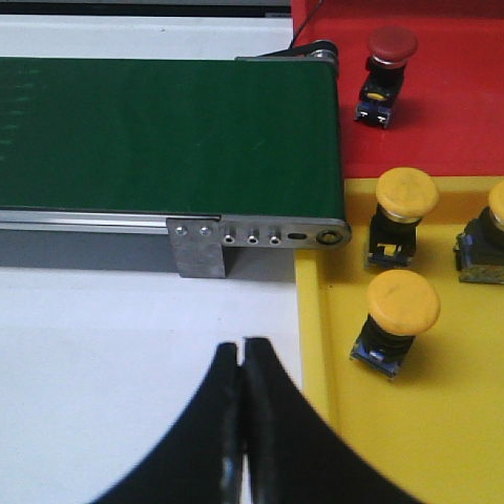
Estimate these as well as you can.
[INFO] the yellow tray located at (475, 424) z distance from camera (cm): 31
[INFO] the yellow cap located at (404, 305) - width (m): 0.04
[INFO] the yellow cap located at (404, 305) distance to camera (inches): 11
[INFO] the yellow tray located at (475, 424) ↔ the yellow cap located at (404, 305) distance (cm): 10
